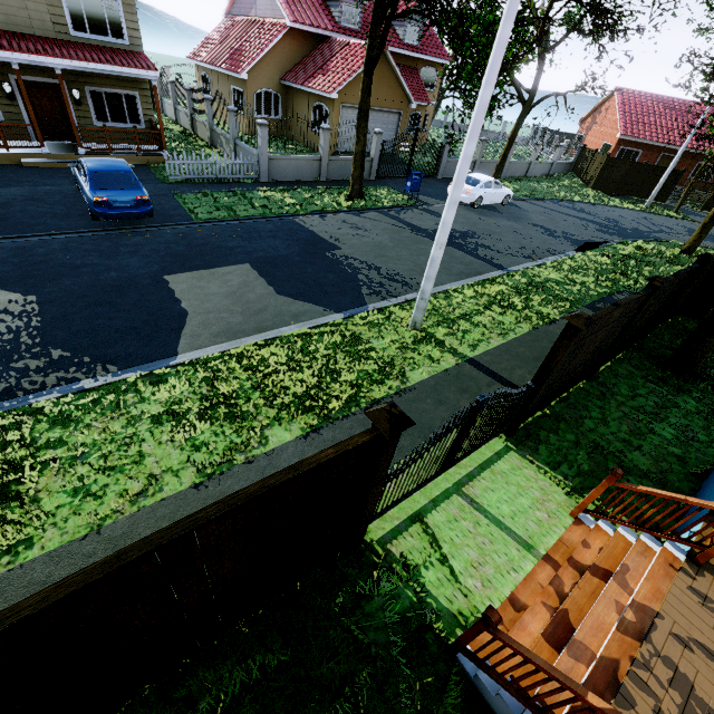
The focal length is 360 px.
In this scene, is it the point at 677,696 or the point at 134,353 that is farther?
the point at 134,353

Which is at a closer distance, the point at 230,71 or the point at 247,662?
the point at 247,662

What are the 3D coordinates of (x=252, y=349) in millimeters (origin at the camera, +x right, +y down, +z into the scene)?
(-2251, -156, 7703)

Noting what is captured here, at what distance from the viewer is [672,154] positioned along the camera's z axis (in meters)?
31.8

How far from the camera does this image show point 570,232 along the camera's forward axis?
61.8 ft

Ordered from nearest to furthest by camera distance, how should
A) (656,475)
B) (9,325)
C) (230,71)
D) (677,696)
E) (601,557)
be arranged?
(677,696)
(601,557)
(656,475)
(9,325)
(230,71)

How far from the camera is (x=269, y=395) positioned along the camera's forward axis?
666 centimetres

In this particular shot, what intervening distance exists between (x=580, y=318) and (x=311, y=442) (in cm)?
445

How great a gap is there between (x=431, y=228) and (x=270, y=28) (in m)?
19.4

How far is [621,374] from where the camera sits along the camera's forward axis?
882 cm

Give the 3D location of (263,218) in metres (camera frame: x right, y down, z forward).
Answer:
(-3.62, -5.39, 13.86)

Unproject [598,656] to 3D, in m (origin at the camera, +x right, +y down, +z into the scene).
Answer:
(2.40, 2.98, 3.55)

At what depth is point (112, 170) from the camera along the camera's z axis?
36.4 ft

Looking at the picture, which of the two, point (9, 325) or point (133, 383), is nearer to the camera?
point (133, 383)

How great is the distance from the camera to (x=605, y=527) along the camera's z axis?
200 inches

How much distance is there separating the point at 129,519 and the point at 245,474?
4.90 feet

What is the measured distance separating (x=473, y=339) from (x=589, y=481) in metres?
4.14

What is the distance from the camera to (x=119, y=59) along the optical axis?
46.3ft

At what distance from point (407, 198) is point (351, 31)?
15565mm

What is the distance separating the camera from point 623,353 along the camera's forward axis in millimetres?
9664

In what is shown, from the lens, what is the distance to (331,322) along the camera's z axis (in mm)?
8867

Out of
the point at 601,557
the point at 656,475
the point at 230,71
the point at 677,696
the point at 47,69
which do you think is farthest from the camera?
the point at 230,71

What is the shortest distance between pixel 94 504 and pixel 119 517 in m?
0.42
